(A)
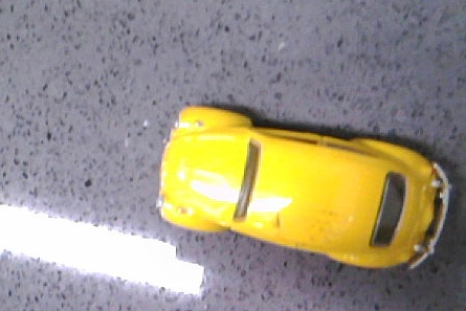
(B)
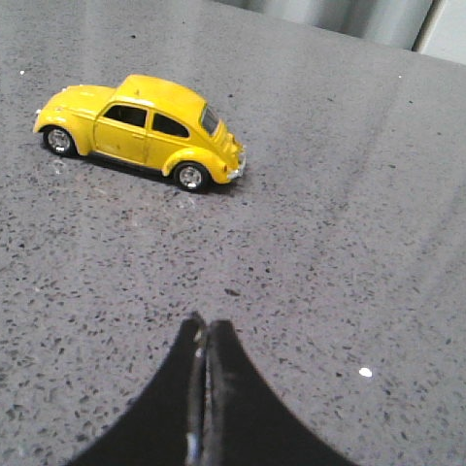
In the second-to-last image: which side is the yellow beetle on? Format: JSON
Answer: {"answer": "right"}
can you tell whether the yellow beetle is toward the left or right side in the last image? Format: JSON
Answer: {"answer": "left"}
